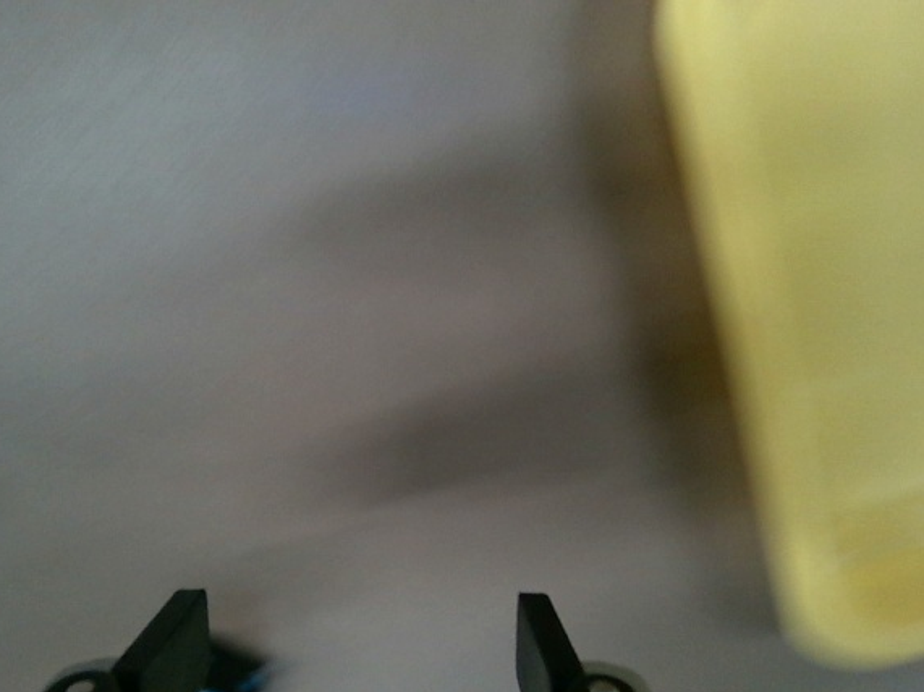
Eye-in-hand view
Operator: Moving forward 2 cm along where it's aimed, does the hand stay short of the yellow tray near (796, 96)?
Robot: yes
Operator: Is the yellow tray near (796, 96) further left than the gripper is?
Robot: no
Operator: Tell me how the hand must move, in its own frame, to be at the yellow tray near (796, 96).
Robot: 12.7 cm right, then 14.4 cm up, then 3.7 cm forward
